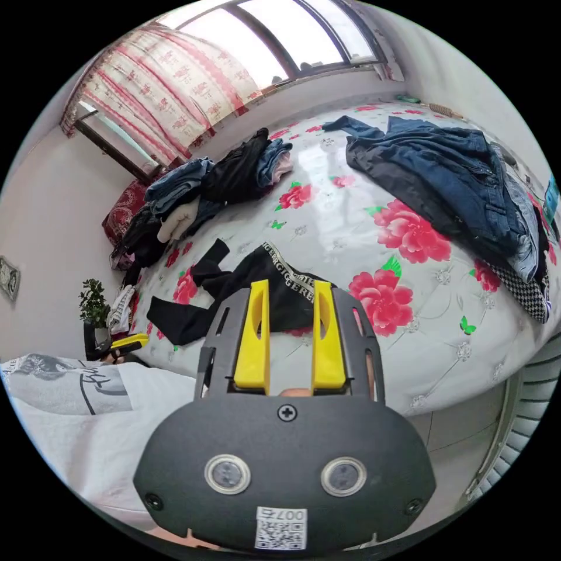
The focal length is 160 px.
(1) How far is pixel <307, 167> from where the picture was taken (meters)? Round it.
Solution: 0.66 m
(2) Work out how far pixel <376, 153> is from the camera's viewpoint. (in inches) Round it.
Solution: 17 in
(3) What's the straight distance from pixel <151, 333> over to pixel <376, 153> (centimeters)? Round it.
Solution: 135 cm
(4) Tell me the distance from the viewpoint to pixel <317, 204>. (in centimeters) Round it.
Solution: 52 cm
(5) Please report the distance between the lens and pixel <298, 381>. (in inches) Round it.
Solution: 12 in
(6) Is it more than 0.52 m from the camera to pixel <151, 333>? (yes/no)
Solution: yes
